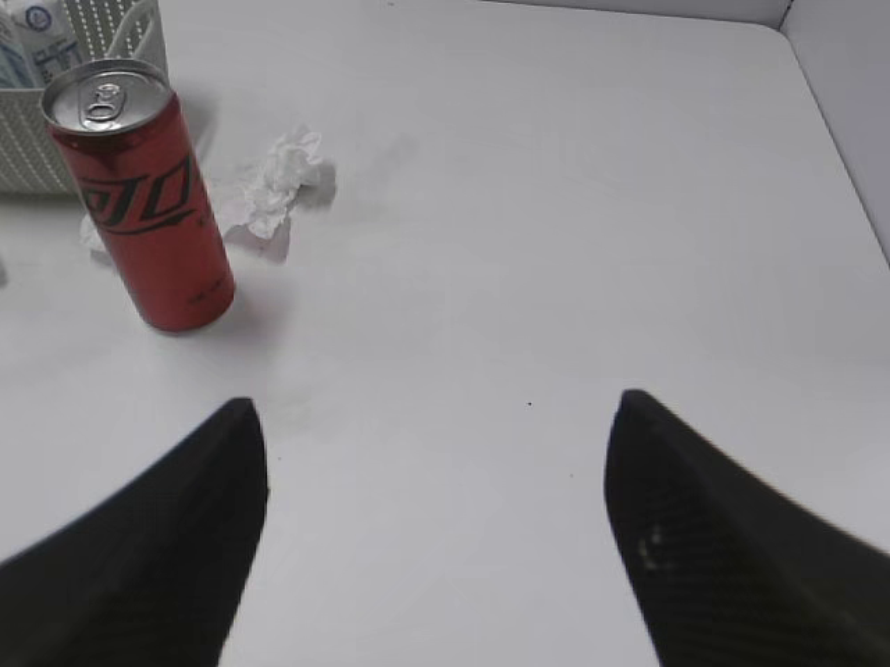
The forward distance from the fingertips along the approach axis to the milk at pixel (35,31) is 33.7 centimetres.
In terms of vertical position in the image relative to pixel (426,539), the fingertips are further up.
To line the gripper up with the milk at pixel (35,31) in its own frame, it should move 22.9 centimetres to the left and 5.5 centimetres up.
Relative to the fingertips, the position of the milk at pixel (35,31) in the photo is higher.
